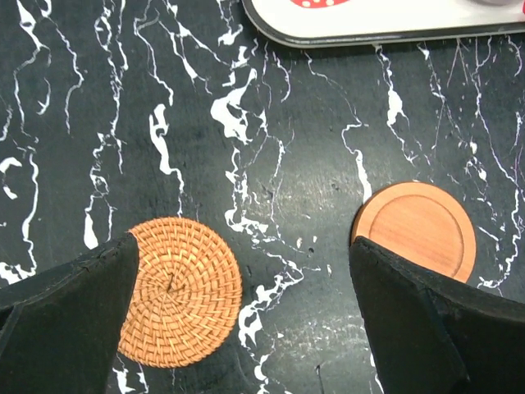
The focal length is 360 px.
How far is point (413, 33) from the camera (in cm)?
26.2
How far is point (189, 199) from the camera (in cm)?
25.1
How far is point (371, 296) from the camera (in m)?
0.12
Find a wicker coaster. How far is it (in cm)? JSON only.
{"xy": [186, 299], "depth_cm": 23.6}
